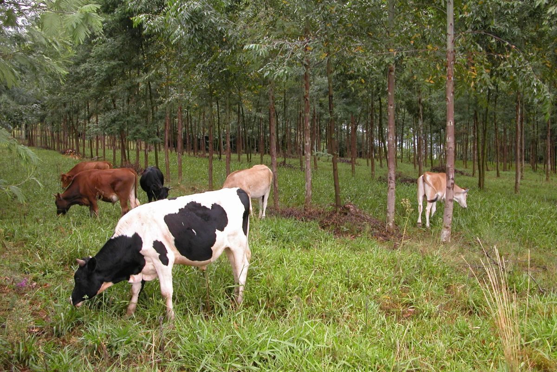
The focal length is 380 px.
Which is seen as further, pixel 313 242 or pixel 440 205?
pixel 440 205

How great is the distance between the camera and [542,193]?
15.9m

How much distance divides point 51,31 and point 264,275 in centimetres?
377

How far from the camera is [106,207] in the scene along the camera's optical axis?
33.2ft

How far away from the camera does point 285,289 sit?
502 cm

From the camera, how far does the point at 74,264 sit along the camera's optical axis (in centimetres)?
572

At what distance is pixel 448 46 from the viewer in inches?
312

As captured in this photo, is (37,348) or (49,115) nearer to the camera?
(37,348)

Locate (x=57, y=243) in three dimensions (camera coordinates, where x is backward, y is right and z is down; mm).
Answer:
(-6160, -3615, 947)

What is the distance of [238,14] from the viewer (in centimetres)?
1093

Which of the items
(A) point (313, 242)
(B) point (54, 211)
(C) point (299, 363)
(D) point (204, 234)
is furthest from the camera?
(B) point (54, 211)

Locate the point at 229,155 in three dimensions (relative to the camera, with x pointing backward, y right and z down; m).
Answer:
(-14.51, -1.91, -1.19)

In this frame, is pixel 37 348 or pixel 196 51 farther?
pixel 196 51

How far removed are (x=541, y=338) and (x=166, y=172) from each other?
551 inches

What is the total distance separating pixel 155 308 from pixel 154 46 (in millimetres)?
14049

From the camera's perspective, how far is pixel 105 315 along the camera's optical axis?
4.40 metres

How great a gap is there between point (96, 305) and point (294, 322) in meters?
2.43

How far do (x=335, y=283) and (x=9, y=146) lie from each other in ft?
16.0

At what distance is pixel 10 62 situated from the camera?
5.23 m

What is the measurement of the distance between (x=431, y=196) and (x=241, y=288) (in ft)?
26.8

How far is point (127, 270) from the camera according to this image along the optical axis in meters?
4.46

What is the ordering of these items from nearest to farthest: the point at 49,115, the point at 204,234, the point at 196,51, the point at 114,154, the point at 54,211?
the point at 204,234
the point at 54,211
the point at 196,51
the point at 114,154
the point at 49,115

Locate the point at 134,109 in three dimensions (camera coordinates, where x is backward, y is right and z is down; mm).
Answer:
(-16312, -6251, -3332)
